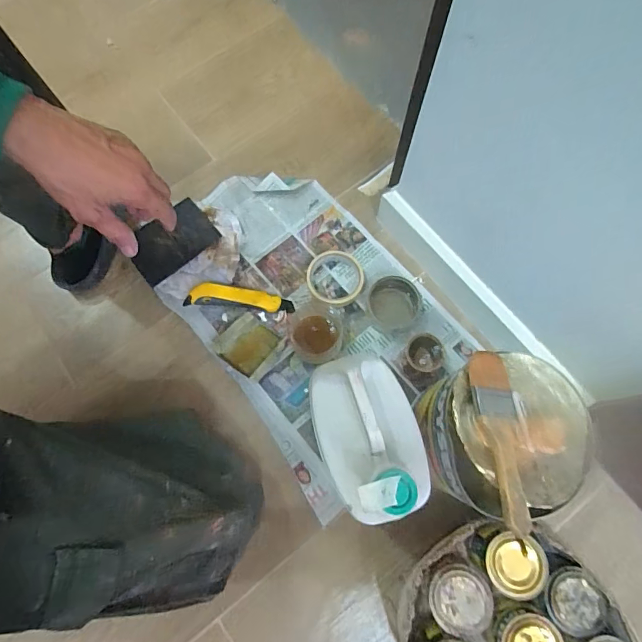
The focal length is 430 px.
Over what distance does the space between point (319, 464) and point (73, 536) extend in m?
0.322

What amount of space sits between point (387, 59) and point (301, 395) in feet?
2.581

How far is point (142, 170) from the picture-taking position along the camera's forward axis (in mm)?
355

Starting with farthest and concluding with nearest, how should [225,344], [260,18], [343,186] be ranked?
[260,18]
[343,186]
[225,344]

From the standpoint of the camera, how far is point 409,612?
485 mm

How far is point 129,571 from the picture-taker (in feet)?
1.386

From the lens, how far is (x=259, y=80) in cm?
78.2

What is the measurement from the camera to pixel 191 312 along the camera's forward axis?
2.253 ft

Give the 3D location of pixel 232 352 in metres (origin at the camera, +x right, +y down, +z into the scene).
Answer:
(-0.138, 0.049, 0.669)

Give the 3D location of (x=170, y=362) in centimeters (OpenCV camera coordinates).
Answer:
(-23.4, 6.5, 67.1)

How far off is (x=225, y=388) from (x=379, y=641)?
15.47 inches

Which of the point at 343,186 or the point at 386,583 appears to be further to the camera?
the point at 343,186

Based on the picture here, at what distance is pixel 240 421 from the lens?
2.122ft

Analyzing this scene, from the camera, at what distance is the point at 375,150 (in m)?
0.776

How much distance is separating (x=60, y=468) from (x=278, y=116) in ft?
2.113

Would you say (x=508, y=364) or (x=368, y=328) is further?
(x=368, y=328)

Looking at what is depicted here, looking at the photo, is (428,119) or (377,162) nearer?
(428,119)

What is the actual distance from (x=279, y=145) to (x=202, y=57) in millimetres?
251

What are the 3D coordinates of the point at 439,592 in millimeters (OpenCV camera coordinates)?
(138, 318, 514)

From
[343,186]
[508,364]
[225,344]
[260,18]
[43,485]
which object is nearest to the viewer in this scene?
[43,485]

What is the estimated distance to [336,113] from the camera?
2.628 ft

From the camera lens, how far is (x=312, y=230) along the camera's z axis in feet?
2.401

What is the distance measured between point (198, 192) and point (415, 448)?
557 millimetres
